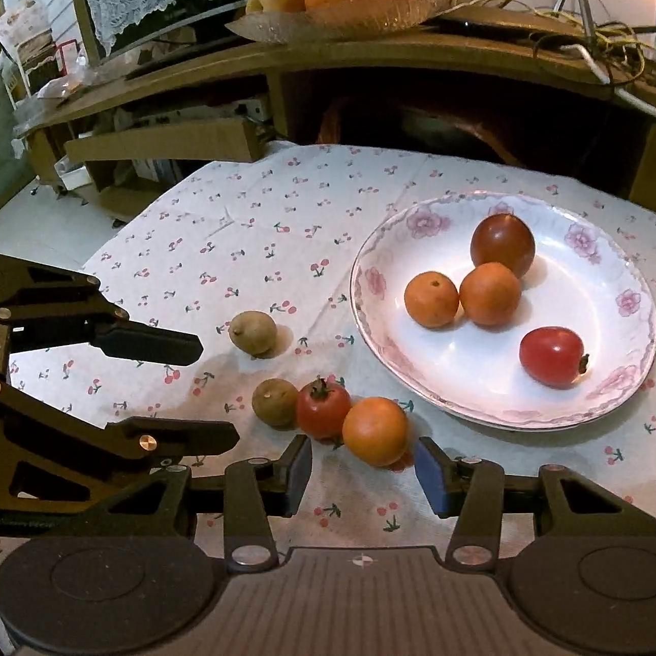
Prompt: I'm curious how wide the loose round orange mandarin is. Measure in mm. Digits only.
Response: 30

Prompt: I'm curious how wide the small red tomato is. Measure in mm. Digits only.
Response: 26

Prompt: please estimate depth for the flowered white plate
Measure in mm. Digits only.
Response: 185

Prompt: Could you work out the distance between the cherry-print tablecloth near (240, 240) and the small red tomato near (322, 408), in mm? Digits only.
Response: 194

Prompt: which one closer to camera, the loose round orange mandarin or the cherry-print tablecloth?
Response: loose round orange mandarin

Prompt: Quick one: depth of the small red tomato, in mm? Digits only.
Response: 171

